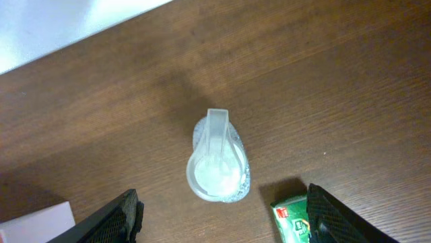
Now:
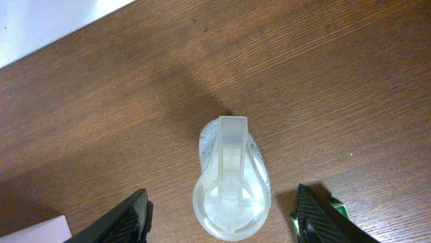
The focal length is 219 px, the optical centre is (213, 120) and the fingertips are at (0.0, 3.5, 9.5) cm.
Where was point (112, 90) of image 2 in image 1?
[117, 90]
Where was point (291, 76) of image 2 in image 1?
[276, 84]
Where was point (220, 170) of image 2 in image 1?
[207, 149]
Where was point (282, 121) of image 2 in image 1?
[266, 123]
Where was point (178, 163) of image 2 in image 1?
[174, 157]
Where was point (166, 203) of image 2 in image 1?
[161, 192]
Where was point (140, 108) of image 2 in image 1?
[142, 107]
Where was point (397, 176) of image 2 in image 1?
[363, 173]
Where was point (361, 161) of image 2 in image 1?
[333, 159]
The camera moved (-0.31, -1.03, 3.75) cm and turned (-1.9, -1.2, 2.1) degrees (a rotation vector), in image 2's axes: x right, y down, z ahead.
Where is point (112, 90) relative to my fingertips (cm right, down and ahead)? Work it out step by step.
In image 1: (117, 90)
Lens distortion: small
Corrected for the turn = (117, 90) rotated by (1.9, 1.2, -2.1) degrees = (121, 86)
Shift in x = 121 − 112 = 9 px, too small to triangulate
Depth ≈ 28.2 cm
Right of the camera ≈ -13.1 cm
Down from the camera ≈ -4.0 cm
From the fingertips = (right, down, depth) − fingertips = (-13.1, -4.0, 28.2) − (0.0, 3.5, 9.5) = (-13.1, -7.5, 18.7) cm
Between the fingers? no
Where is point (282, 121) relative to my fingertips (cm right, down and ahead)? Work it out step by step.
In image 1: (266, 123)
Lens distortion: small
Corrected for the turn = (266, 123) rotated by (1.9, 1.2, -2.1) degrees = (271, 114)
Shift in x = 271 − 282 = -11 px
Pixels from centre = 271 − 213 = 58 px
Depth = (focal length × move right − pixels from centre × move ahead) / shift = (219 × (-0.31) − 58 × 3.75) / (-11) = (-67.89 − 217.5) / (-11) = -285.39 / (-11) = 25.9 cm
Right of the camera = (x − centre x) × depth / focal length = (282 − 213) × 25.9 / 219 = 8.2 cm
Down from the camera = (y − centre y) × depth / focal length = (121 − 120) × 25.9 / 219 = 0.1 cm
From the fingertips = (right, down, depth) − fingertips = (8.2, 0.1, 25.9) − (0.0, 3.5, 9.5) = (8.2, -3.4, 16.4) cm
Between the fingers? no
